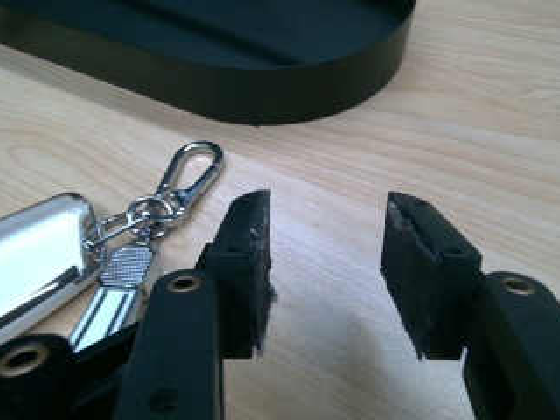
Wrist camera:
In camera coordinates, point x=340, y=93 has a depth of 0.17 meters.
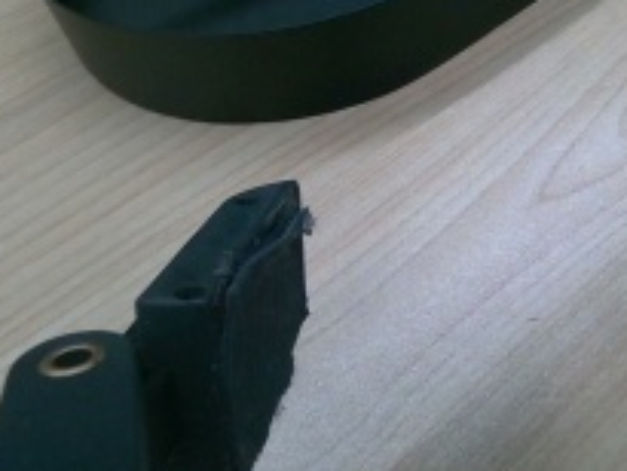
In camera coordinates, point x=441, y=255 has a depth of 0.15 meters.
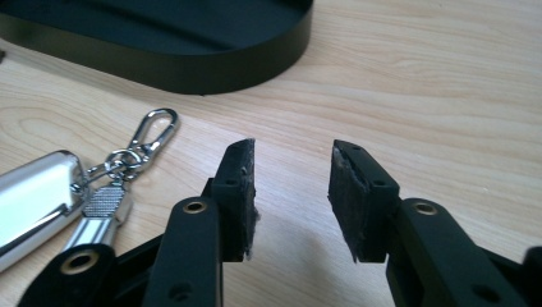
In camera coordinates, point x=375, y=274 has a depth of 0.11 meters.
